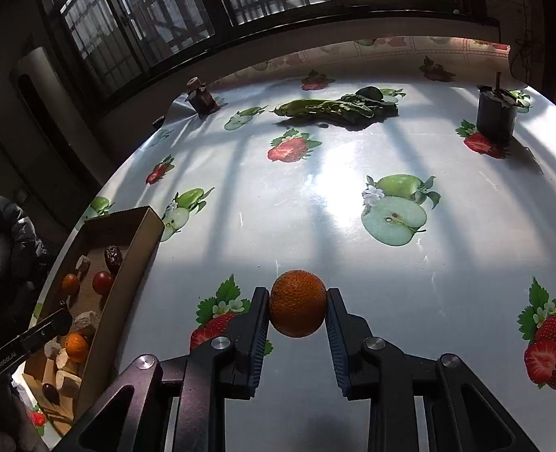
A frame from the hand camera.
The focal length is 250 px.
Operator: How far does the spot at x=152, y=256 sit from the spot at x=292, y=244? [metres]
Robot: Approx. 0.179 m.
Operator: Estimate how far from the lens the spot at x=256, y=222 is. [metres]
Robot: Approx. 0.259 m.
Operator: From the camera, how far is the spot at x=500, y=300? [metres]
Robot: Approx. 0.126 m.
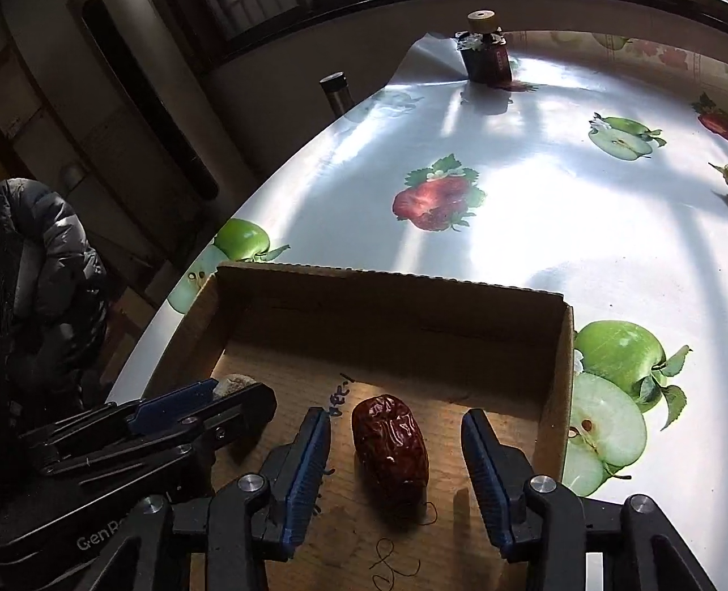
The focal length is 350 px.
Operator: How far does the spot at x=299, y=171 sit from the spot at x=314, y=80? [metres]
Robot: Approx. 1.240 m.
Operator: Estimate how far from the lens the spot at x=116, y=393 is. [metres]
Robot: Approx. 0.200 m.
Operator: From the camera, how far is the spot at x=102, y=371? [metres]
Robot: Approx. 0.826 m.
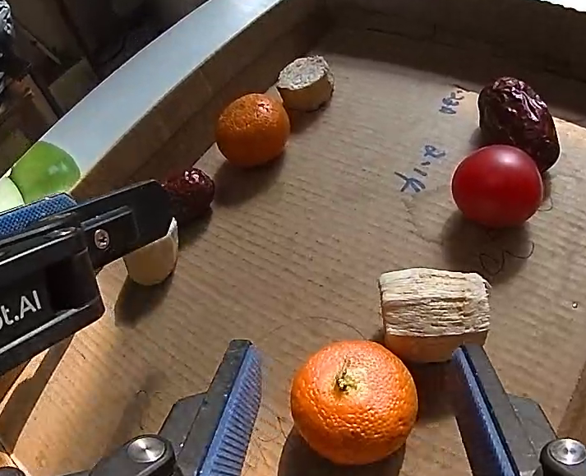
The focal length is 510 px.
Operator: How far does the spot at x=423, y=352 sit from the spot at x=534, y=375? [metres]
Robot: Approx. 0.040 m.
Operator: Estimate how far from the lens the spot at x=60, y=45 is. [metres]
Robot: Approx. 1.719 m.
Operator: From the camera, how far is the spot at x=456, y=43? [metres]
Robot: Approx. 0.240 m.
